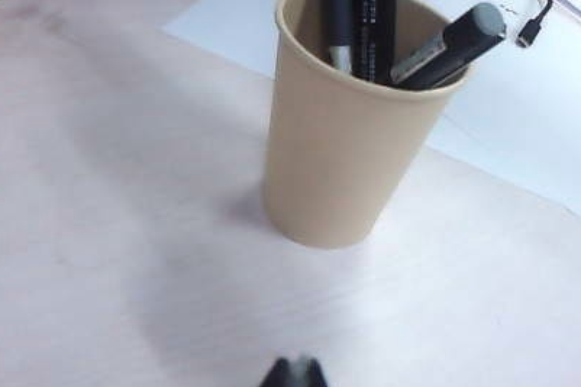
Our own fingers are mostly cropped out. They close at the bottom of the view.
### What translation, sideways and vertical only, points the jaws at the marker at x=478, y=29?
4.3 centimeters to the right and 0.6 centimeters up.

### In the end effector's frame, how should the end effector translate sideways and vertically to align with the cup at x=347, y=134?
0.2 centimeters to the right and 3.2 centimeters down.

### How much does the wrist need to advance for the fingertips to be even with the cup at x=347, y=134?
Roughly 12.5 centimeters.

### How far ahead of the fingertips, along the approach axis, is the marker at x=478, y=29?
Roughly 12.3 centimeters.

